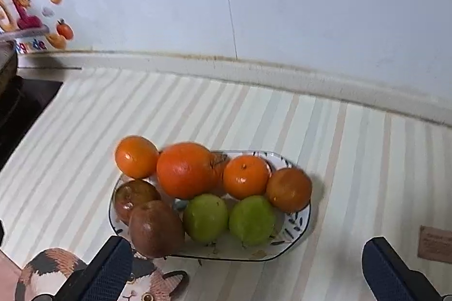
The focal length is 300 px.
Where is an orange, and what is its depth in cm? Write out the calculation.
Position in the image: (136, 156)
Endpoints: (130, 177), (141, 137)
Apparent size = √((141 − 130)² + (177 − 137)²) = 41 px
Actual size ≈ 5.6 cm
Depth = focal length × actual size / apparent size = 300 × 5.6 / 41 = 41.0 cm
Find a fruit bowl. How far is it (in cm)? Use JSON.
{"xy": [289, 225], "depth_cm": 36.6}
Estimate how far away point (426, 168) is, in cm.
40.8
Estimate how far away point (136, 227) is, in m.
0.31
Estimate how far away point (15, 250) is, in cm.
38.2
